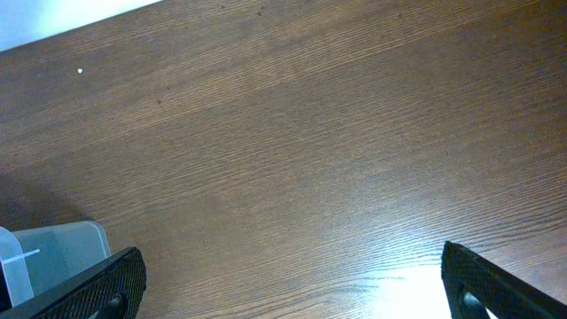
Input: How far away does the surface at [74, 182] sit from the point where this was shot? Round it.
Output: 0.36 m
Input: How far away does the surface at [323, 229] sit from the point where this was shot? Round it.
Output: 0.35 m
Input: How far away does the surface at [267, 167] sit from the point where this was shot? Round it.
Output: 0.36 m
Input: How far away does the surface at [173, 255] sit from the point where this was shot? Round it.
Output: 0.36 m
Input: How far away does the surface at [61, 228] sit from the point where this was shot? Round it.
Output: 0.36 m
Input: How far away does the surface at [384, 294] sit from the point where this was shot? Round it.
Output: 0.35 m
